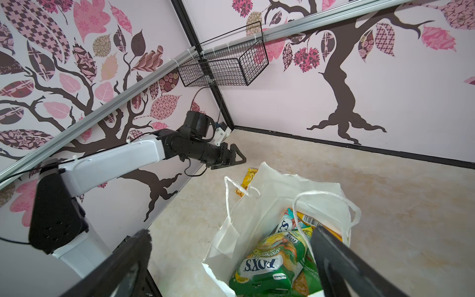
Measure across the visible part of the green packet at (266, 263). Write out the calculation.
Physical size: about 12.1 cm
Endpoints: (240, 263), (304, 263)
Apparent size = 304 - 240 = 64 px
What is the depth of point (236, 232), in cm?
31.4
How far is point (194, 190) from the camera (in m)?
0.755
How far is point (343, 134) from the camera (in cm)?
64.7
